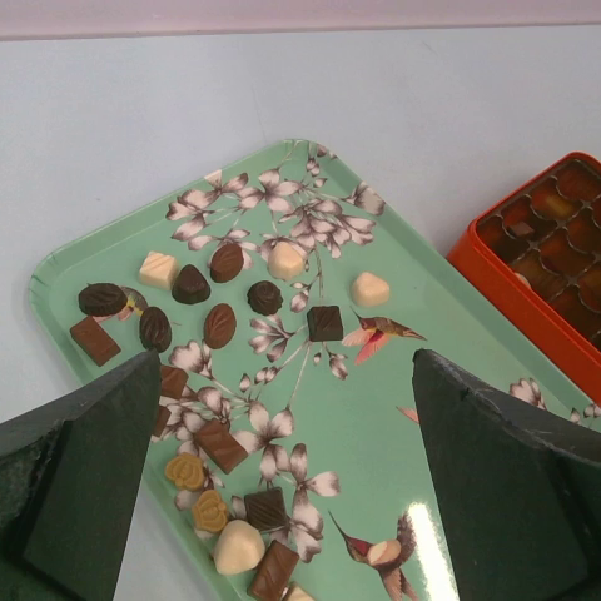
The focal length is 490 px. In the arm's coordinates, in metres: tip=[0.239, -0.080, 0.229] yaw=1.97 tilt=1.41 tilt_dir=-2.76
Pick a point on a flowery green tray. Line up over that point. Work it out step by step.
Flowery green tray: pixel (324, 420)
Going straight down, the gripper lands at: (254, 488)
Gap right in the picture ~ 0.051 m
Gap up in the picture ~ 0.049 m
Picture right, in the arm's axes = (cos(yaw), sin(yaw)) = (cos(1.97), sin(1.97)) = (-0.389, 0.921)
Picture up, in the arm's axes = (-sin(yaw), cos(yaw)) = (-0.921, -0.389)
Move = gap right * picture right + gap up * picture up = 0.051 * (-0.389, 0.921) + 0.049 * (-0.921, -0.389) = (-0.065, 0.028) m
Goal = tip + move = (0.239, -0.080) + (-0.065, 0.028) = (0.174, -0.052) m
Distance to move = sqrt((-0.065)**2 + 0.028**2) = 0.071 m
Lined up before the move (within 0.02 m)? 0.071 >= 0.02, so no
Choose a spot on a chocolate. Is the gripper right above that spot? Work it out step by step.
Chocolate: pixel (95, 343)
Going straight down, the gripper lands at: (254, 488)
Gap right in the picture ~ -0.122 m
Gap up in the picture ~ 0.097 m
Picture right, in the arm's axes = (cos(yaw), sin(yaw)) = (cos(1.97), sin(1.97)) = (-0.389, 0.921)
Picture up, in the arm's axes = (-sin(yaw), cos(yaw)) = (-0.921, -0.389)
Move = gap right * picture right + gap up * picture up = -0.122 * (-0.389, 0.921) + 0.097 * (-0.921, -0.389) = (-0.042, -0.150) m
Goal = tip + move = (0.239, -0.080) + (-0.042, -0.150) = (0.197, -0.230) m
Distance to move = sqrt((-0.042)**2 + (-0.150)**2) = 0.156 m
Lined up (within 0.02 m)? 0.156 >= 0.02, so no
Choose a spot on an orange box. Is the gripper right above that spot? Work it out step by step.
Orange box: pixel (577, 257)
Going straight down, the gripper lands at: (254, 488)
Gap right in the picture ~ 0.278 m
Gap up in the picture ~ 0.192 m
Picture right, in the arm's axes = (cos(yaw), sin(yaw)) = (cos(1.97), sin(1.97)) = (-0.389, 0.921)
Picture up, in the arm's axes = (-sin(yaw), cos(yaw)) = (-0.921, -0.389)
Move = gap right * picture right + gap up * picture up = 0.278 * (-0.389, 0.921) + 0.192 * (-0.921, -0.389) = (-0.285, 0.181) m
Goal = tip + move = (0.239, -0.080) + (-0.285, 0.181) = (-0.046, 0.101) m
Distance to move = sqrt((-0.285)**2 + 0.181**2) = 0.338 m
Lined up (within 0.02 m)? 0.338 >= 0.02, so no
